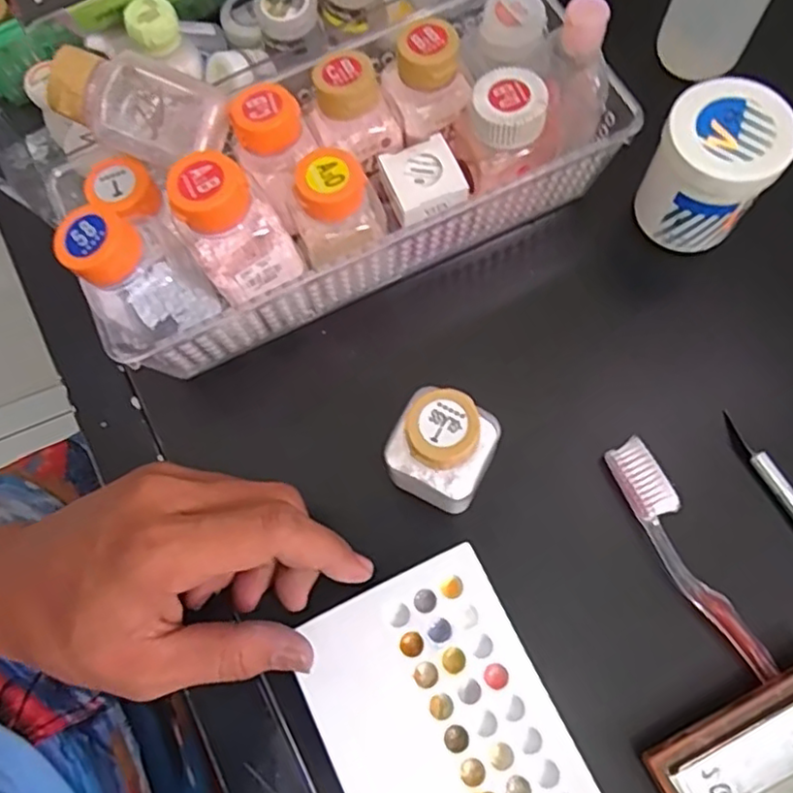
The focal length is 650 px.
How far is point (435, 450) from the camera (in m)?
0.262
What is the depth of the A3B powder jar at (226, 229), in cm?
28.2
